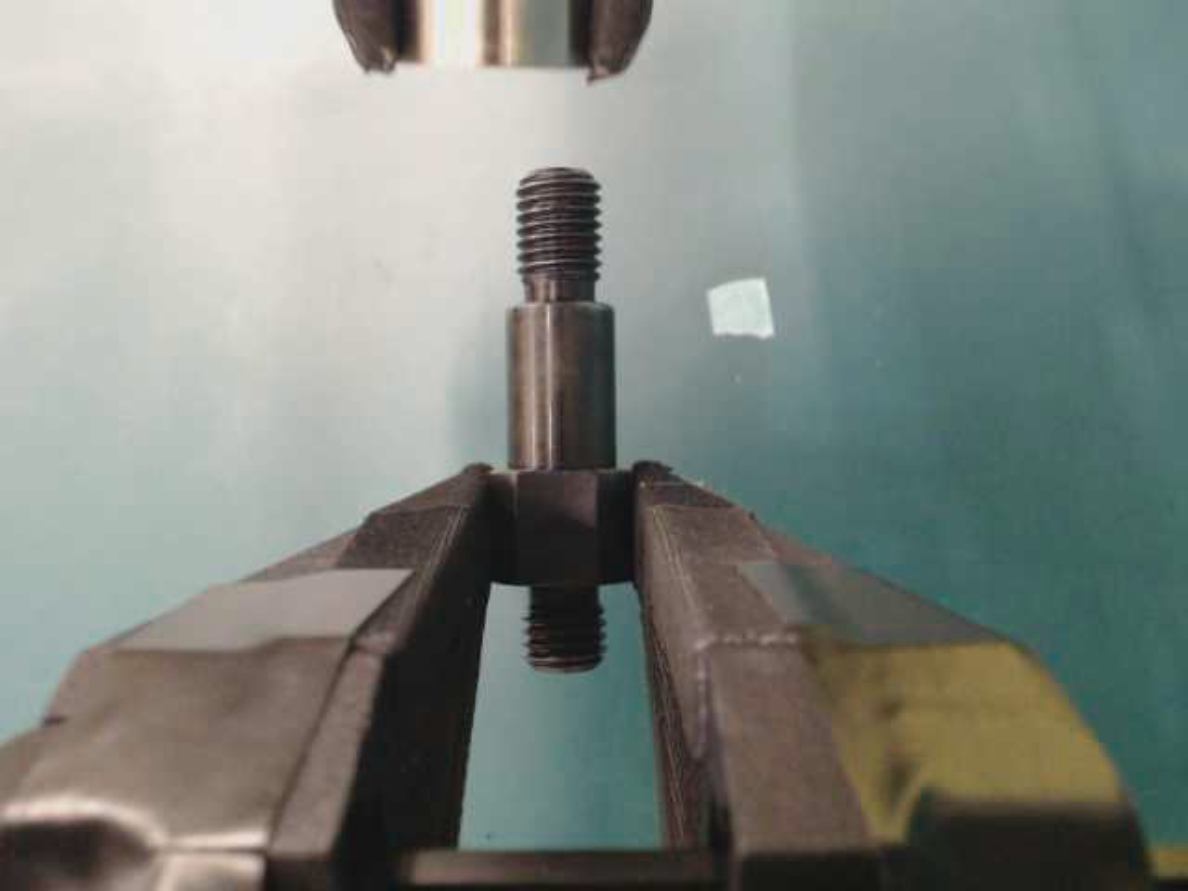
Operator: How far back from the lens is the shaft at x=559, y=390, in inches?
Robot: 6.0 inches.
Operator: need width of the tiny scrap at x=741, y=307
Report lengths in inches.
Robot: 0.5 inches.
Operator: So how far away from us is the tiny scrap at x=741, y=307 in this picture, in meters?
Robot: 0.253 meters.
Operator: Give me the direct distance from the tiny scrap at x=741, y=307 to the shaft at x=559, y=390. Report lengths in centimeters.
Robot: 10.9 centimeters.
